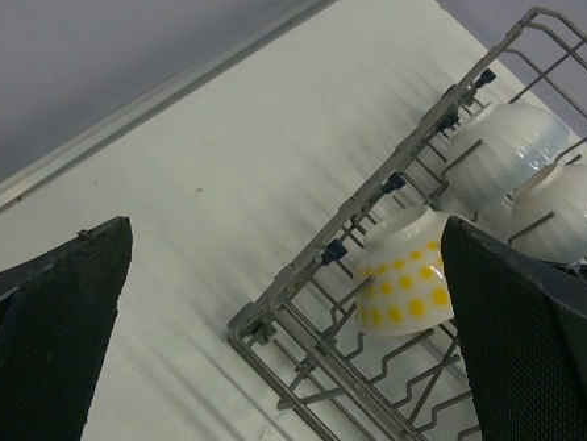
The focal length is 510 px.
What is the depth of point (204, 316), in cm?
40.5
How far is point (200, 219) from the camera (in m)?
0.44
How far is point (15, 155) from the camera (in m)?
0.43
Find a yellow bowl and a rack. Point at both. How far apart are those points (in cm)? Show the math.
Yellow bowl: pixel (406, 287), depth ≈ 33.2 cm
Rack: pixel (313, 312), depth ≈ 43.0 cm
Offset across the image ≈ 7.3 cm
Depth offset = 43.0 − 33.2 = 9.8 cm
Straight-line distance = √(offset across the image² + depth offset²) = √(7.3² + 9.8²) = 12.2 cm
